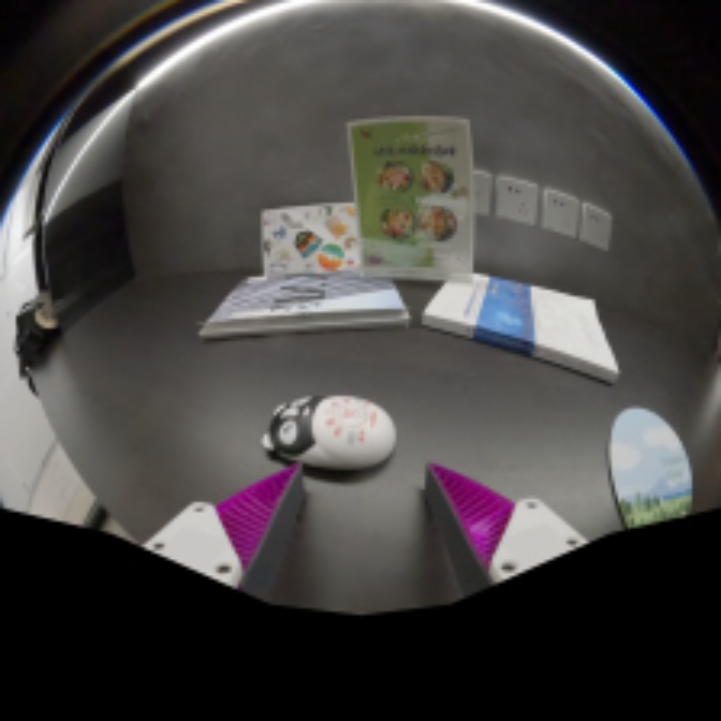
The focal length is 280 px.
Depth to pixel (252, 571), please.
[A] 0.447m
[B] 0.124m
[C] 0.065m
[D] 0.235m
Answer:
C
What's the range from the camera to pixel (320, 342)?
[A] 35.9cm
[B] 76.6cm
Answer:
A
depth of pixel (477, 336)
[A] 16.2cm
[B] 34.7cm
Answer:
B
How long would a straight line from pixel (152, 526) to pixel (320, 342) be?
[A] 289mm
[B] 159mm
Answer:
A
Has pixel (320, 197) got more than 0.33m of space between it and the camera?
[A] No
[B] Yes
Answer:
B
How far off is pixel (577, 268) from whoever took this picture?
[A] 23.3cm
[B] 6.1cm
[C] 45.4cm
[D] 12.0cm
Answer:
C
